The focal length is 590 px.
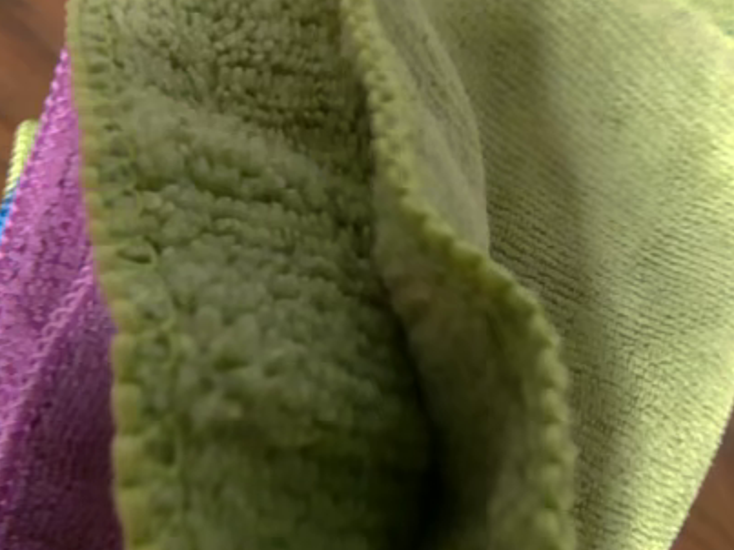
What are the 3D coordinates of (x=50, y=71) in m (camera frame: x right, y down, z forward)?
(-0.109, -0.069, 0.203)

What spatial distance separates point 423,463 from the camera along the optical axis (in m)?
0.064

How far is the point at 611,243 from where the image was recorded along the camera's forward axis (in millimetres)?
117

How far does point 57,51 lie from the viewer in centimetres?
20.6

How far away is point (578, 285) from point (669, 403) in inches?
1.40

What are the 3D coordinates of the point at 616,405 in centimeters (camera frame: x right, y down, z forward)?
(4.9, 2.6, 11.5)

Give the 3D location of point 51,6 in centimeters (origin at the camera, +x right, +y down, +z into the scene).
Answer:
(-11.1, -9.4, 20.8)

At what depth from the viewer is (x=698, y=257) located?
0.127 metres

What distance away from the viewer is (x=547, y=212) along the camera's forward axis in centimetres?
11.2

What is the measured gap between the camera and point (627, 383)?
0.117 metres

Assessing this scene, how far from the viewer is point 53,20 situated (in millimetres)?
208

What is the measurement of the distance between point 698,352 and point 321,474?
0.104 m

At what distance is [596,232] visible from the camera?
11.6 centimetres

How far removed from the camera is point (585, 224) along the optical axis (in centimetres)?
11.5

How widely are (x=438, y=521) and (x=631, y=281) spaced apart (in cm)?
7.7
